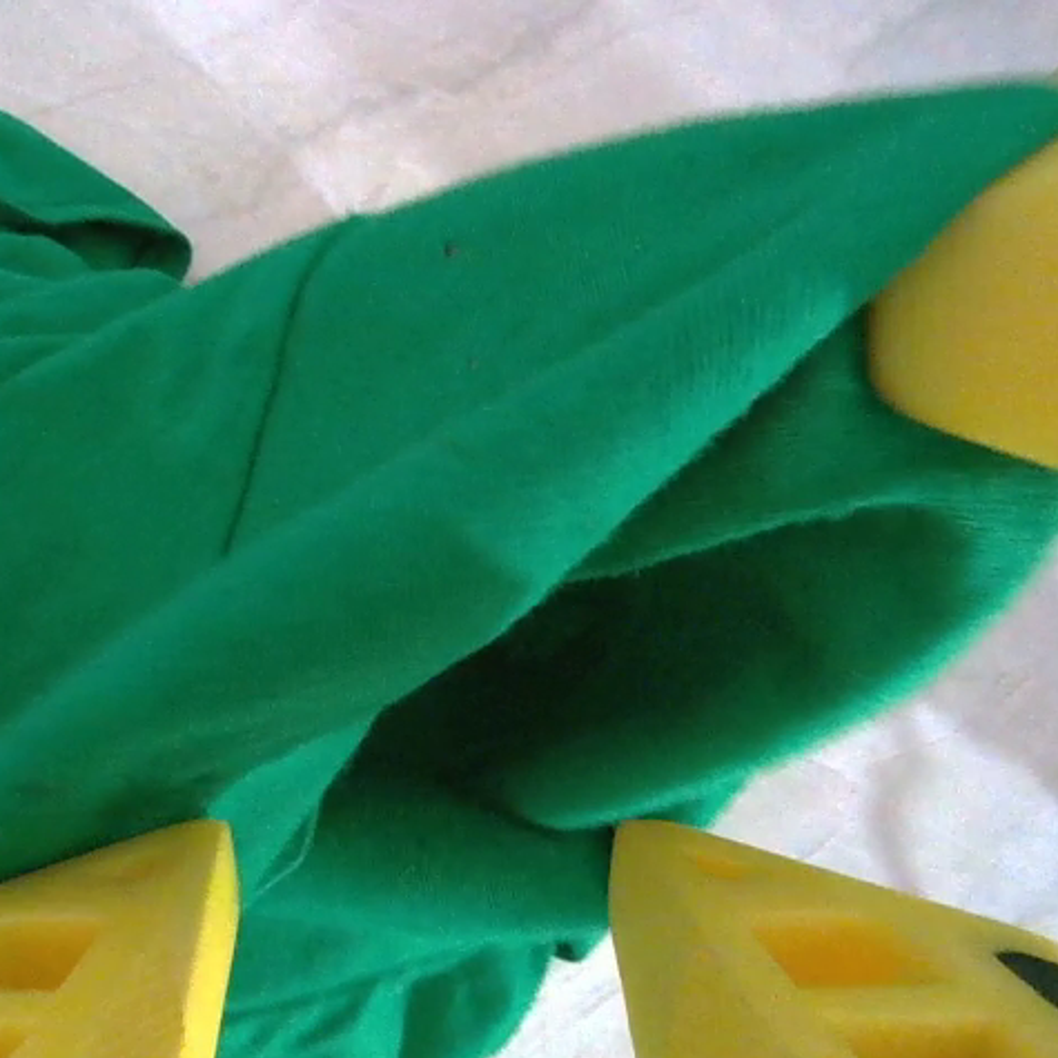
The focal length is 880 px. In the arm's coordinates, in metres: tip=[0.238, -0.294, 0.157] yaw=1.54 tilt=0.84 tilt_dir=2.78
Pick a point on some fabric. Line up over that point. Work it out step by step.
Fabric: at (433, 544)
Going straight down, the gripper lands at: (234, 849)
Error right in the image ≈ -0.010 m (measured in the arm's xy plane; from this camera angle, the point appears right of the landing spot)
Error up in the image ≈ 0.026 m
Image right, in the arm's axes = (cos(yaw), sin(yaw)) = (cos(1.54), sin(1.54)) = (0.031, 1.000)
Image up, in the arm's axes = (-sin(yaw), cos(yaw)) = (-1.000, 0.031)
Move = error right * image right + error up * image up = -0.010 * (0.031, 1.000) + 0.026 * (-1.000, 0.031) = (-0.026, -0.009) m
Goal = tip + move = (0.238, -0.294) + (-0.026, -0.009) = (0.212, -0.303) m
Distance to move = sqrt((-0.026)^2 + (-0.009)^2) = 0.028 m
Already lined up (within 0.02 m)? 0.028 >= 0.02, so no
